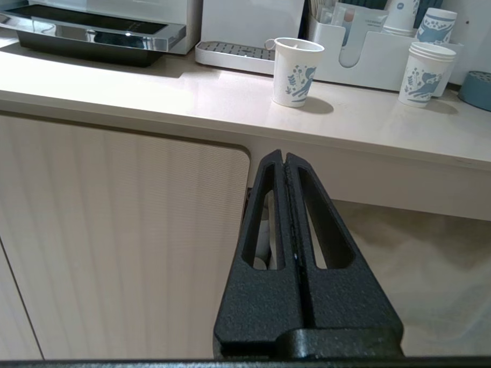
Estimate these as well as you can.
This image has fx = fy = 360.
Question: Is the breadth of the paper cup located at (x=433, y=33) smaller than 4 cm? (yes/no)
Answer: no

